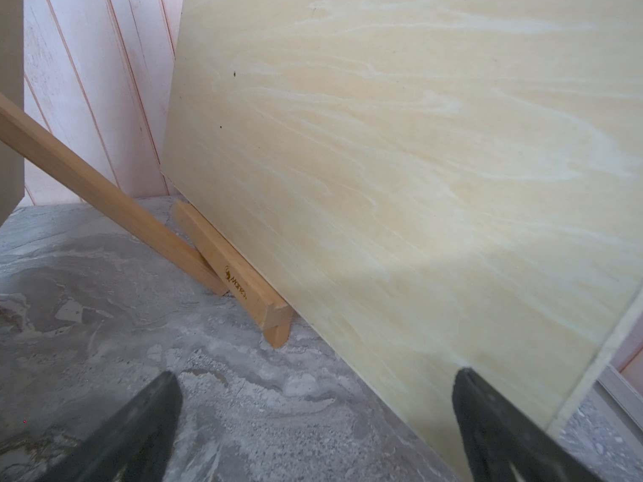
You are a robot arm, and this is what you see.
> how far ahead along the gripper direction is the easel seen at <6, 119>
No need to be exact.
Around 4 in.
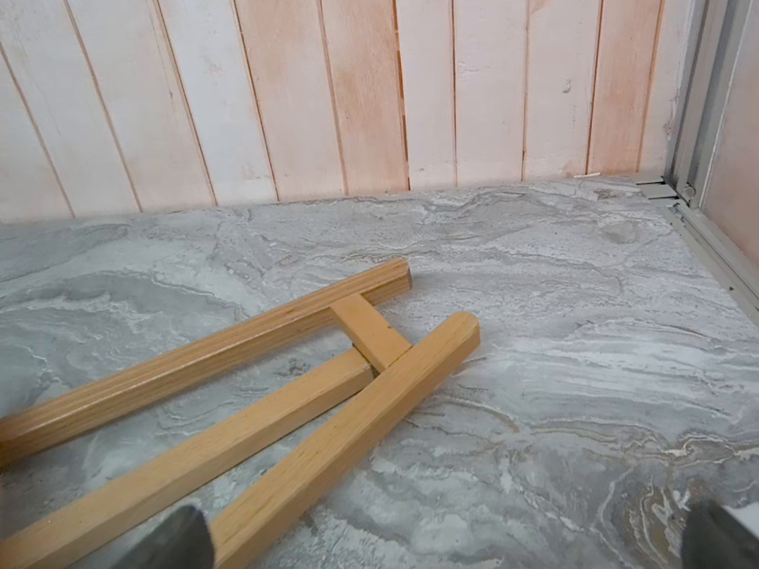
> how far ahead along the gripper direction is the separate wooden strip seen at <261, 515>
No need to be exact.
Around 3 in.
